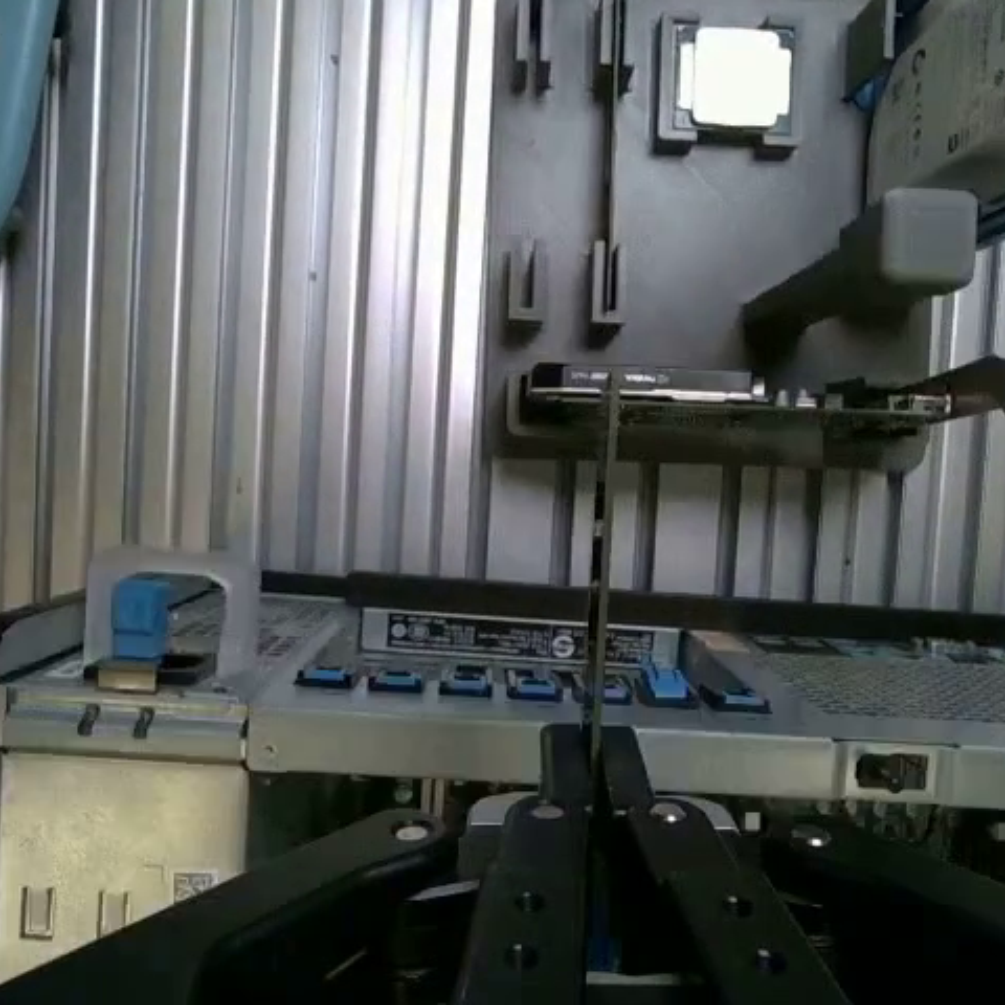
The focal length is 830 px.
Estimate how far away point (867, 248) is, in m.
0.251
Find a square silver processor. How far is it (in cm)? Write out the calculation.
Pixel: (733, 84)
Opposite edges: (679, 76), (790, 81)
Span in the image = √((790 - 679)² + (81 - 76)²) = 111 px
Actual span ≈ 4.9 cm
Distance from the camera = focal length · actual span / span in the image = 830 · 4.9 / 111 = 36.6 cm
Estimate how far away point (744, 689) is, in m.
0.253
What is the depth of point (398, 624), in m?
0.368
